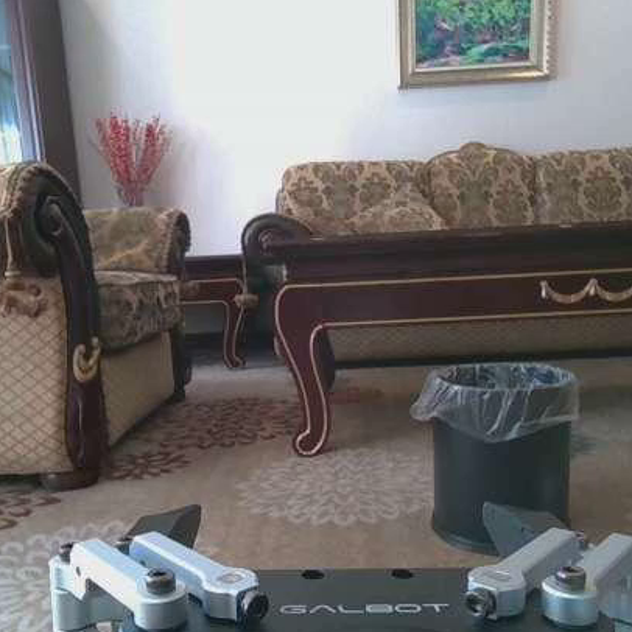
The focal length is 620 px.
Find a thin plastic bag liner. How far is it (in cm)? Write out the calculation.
Position in the image: (498, 402)
Edge pixels: (414, 402), (578, 402)
Span in the image = 578 − 414 = 164 px
True span ≈ 24.2 cm
Depth = focal length × true span ÷ span in the image = 620 × 24.2 ÷ 164 = 91.5 cm
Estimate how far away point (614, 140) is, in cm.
326.0
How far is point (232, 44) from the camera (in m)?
3.246
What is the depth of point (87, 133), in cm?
336.1
